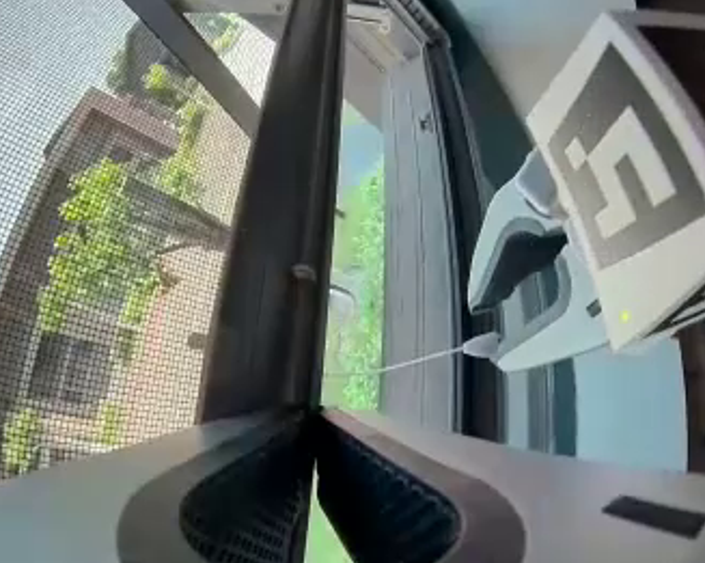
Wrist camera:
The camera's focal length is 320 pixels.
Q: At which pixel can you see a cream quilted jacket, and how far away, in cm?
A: not in this picture
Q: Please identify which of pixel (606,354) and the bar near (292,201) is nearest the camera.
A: the bar near (292,201)
